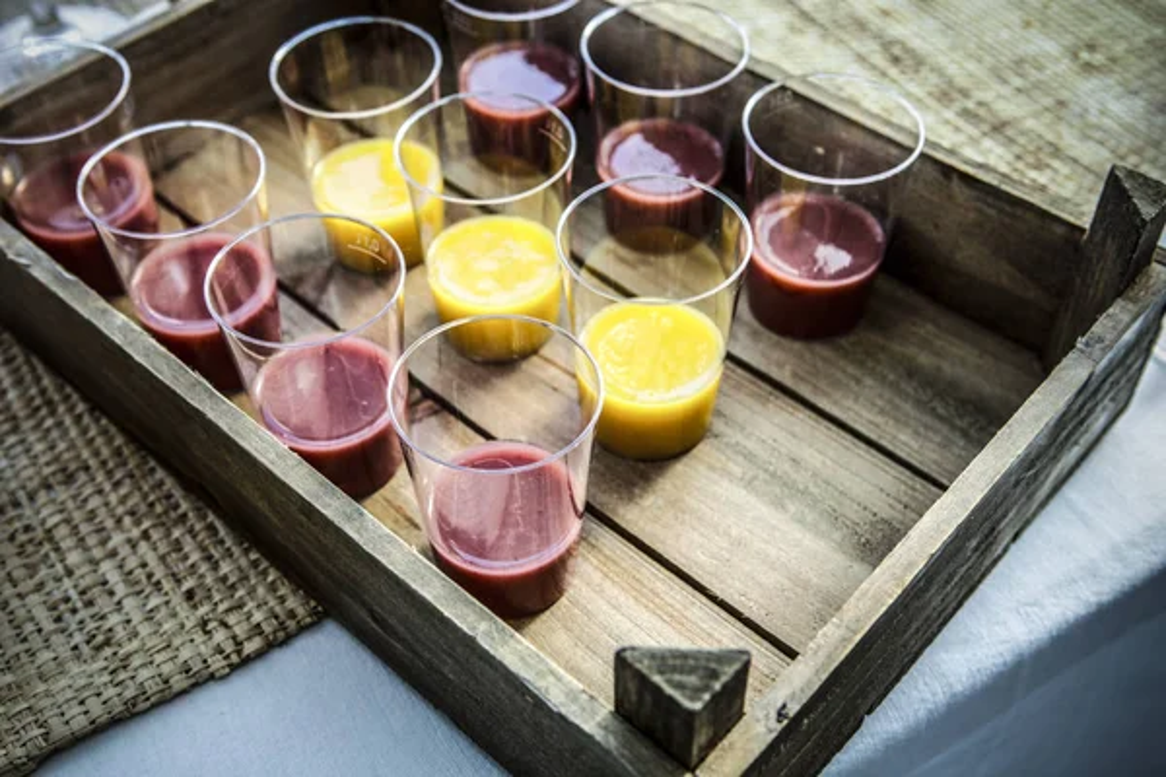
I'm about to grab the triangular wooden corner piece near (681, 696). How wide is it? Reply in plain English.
The true width of the triangular wooden corner piece near (681, 696) is 38 millimeters.
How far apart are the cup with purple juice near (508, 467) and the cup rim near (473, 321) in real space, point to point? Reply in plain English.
A string stretched from the cup with purple juice near (508, 467) to the cup rim near (473, 321) would measure 63 millimeters.
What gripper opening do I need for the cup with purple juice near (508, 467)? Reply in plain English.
The cup with purple juice near (508, 467) is roughly 64 millimeters across.
